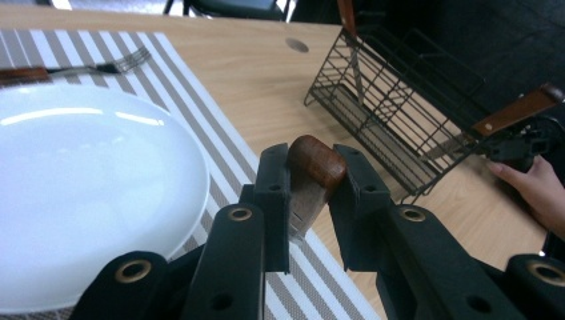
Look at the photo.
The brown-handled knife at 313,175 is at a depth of 90 millimeters.
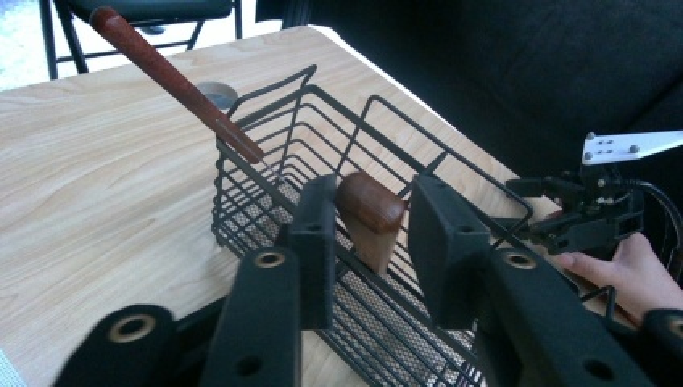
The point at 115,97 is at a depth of 344 millimeters.
